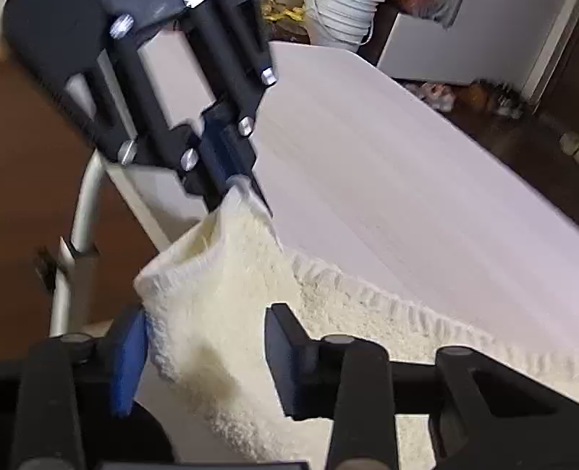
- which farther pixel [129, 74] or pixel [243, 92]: Pixel [243, 92].
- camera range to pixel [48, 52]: 7 in.
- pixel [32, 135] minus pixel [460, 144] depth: 32 in.
